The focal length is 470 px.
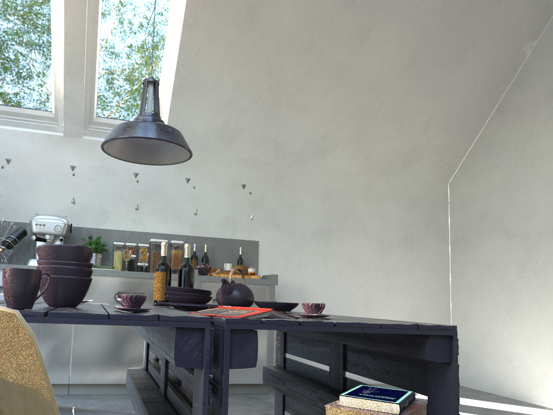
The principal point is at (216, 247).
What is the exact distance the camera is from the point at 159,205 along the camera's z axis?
15.7ft

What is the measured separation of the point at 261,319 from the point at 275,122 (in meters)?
3.79

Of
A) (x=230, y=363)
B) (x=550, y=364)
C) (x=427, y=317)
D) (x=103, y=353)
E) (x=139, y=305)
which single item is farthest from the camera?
(x=427, y=317)

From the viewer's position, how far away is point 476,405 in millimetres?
4276

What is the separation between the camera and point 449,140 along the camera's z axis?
17.3ft

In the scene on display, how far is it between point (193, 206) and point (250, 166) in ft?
2.59

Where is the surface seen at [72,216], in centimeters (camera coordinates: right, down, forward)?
(-140, -30, 455)

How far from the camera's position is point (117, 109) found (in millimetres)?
4680

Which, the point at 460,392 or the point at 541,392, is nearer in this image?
the point at 541,392

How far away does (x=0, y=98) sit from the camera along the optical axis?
4448mm

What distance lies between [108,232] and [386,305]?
10.3 feet

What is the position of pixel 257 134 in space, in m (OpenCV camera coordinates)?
(0.42, -1.17, 4.89)

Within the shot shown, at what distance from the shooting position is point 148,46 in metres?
4.32

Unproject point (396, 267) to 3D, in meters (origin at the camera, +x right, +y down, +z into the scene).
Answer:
(2.03, 0.23, 5.41)

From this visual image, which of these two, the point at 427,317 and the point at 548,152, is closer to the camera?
the point at 548,152

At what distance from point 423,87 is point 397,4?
0.93 meters

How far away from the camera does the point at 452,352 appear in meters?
1.50

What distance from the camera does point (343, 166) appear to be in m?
5.32

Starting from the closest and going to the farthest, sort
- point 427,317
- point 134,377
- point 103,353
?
1. point 134,377
2. point 103,353
3. point 427,317

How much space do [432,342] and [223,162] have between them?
3.75 metres

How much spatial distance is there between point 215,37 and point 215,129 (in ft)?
2.95

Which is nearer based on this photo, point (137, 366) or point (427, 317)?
point (137, 366)

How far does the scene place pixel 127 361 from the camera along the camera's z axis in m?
4.02
